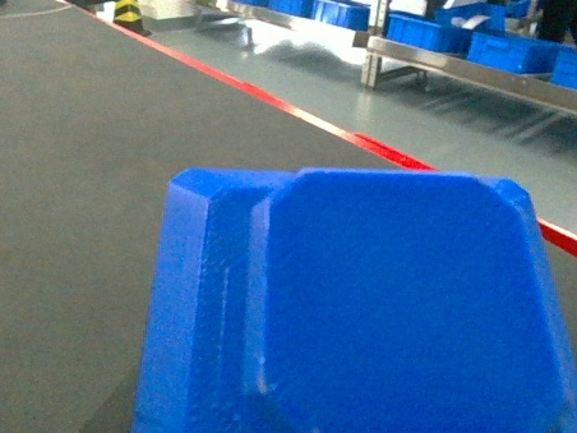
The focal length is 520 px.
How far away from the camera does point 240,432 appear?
6.1cm

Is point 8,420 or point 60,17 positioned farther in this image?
point 60,17

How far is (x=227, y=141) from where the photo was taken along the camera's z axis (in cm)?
69.4

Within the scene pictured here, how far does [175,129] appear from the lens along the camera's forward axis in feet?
2.357

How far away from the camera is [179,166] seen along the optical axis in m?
0.623

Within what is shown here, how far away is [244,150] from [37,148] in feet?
0.858

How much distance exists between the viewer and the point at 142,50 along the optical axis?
104.6cm

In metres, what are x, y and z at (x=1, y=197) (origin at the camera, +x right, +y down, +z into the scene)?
(-0.302, -0.020, 0.534)

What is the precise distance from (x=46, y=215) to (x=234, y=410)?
1.663 ft

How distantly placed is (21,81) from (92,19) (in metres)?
0.479

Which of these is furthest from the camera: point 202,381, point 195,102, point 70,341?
point 195,102

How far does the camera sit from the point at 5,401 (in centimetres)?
32.3

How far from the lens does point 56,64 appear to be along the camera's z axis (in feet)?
3.091

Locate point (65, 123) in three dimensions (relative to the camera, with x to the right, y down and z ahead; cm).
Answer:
(-31.5, -13.2, 71.8)

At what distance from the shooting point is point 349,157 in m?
0.671

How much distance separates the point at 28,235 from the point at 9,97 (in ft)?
1.373

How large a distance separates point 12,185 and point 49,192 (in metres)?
0.045

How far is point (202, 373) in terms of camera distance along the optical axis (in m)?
0.064

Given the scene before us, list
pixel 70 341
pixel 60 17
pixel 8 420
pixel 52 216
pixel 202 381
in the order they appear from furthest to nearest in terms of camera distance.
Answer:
pixel 60 17 > pixel 52 216 > pixel 70 341 > pixel 8 420 > pixel 202 381

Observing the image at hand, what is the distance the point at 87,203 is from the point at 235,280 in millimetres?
508

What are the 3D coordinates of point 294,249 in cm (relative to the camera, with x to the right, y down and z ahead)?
(0.1, 0.4, 6.7)

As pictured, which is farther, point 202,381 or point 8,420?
point 8,420

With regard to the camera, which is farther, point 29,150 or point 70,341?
point 29,150
